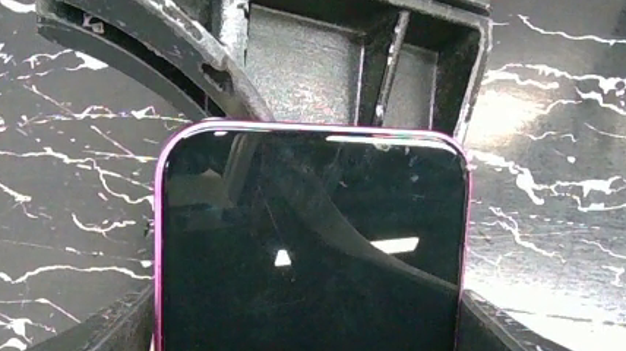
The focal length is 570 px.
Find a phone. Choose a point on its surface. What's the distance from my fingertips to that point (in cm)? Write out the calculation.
Where the fingertips would meet: pixel (313, 304), depth ≈ 14.9 cm
Phone: pixel (310, 240), depth ≈ 12.4 cm
Forward = object depth - fingertip depth = 12.4 - 14.9 = -2.5 cm
Right of the fingertips ≈ 0.0 cm
Down from the fingertips ≈ -1.7 cm
Straight-line distance = sqrt(forward^2 + right^2 + down^2) = sqrt((-2.5)^2 + 0.0^2 + (-1.7)^2) = 3.0 cm
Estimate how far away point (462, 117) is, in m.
0.140
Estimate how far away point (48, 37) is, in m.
0.141
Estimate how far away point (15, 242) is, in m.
0.345
